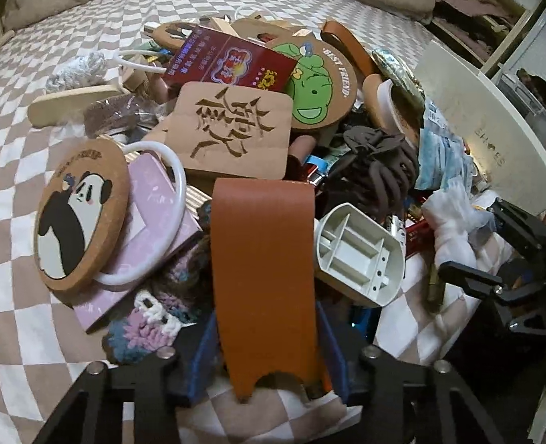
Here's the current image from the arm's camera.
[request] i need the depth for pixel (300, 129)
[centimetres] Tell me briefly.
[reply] The depth is 16.7 centimetres.
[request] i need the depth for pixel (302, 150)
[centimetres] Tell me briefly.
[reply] The depth is 15.8 centimetres.
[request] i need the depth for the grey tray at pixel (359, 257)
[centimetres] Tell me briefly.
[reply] The depth is 14.1 centimetres.
